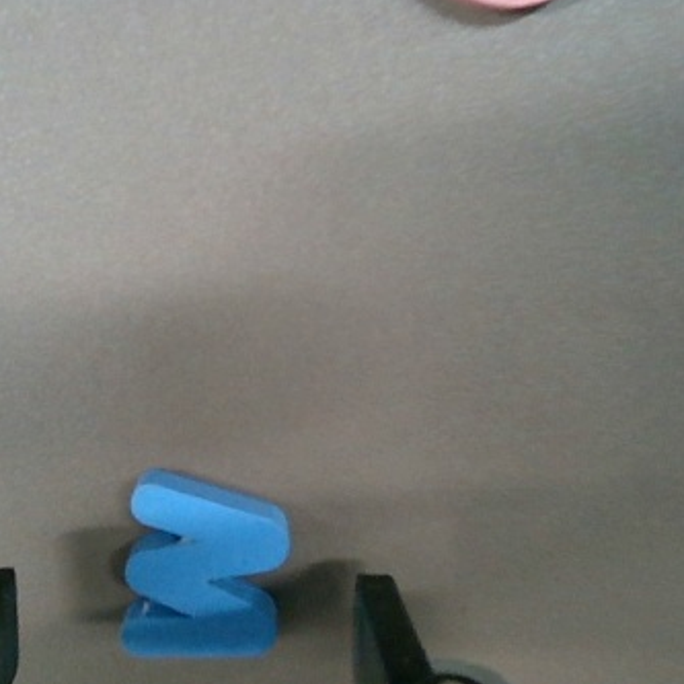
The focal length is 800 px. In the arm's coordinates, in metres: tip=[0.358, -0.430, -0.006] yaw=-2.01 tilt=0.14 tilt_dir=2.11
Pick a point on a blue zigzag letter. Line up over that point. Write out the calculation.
Blue zigzag letter: pixel (216, 537)
Where the gripper would land: (184, 630)
Offset right in the image ≈ 0.007 m
Offset up in the image ≈ 0.022 m
Image right, in the arm's axes = (cos(yaw), sin(yaw)) = (cos(-2.01), sin(-2.01)) = (-0.425, -0.905)
Image up, in the arm's axes = (-sin(yaw), cos(yaw)) = (0.905, -0.425)
Move = offset right × image right + offset up × image up = 0.007 × (-0.425, -0.905) + 0.022 × (0.905, -0.425) = (0.017, -0.016) m
Goal = tip + move = (0.358, -0.430) + (0.017, -0.016) = (0.375, -0.446) m
Length of the move = √(0.017² + (-0.016)²) = 0.023 m
Already lined up (within 0.02 m)? 0.023 ≥ 0.02, so no
